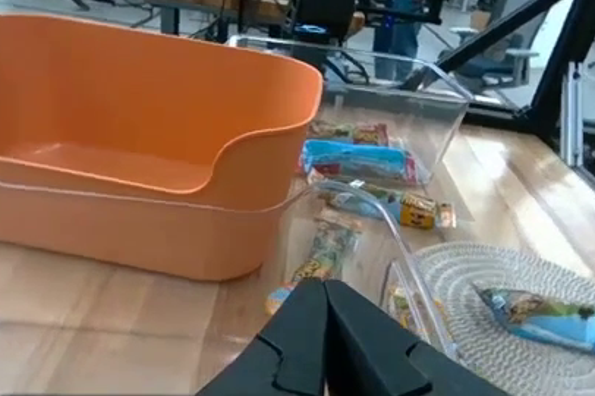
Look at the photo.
approach-axis distance from the fingertips to the orange bin @ (93,144): 36 centimeters
the orange bin @ (93,144) left or right of hand: left
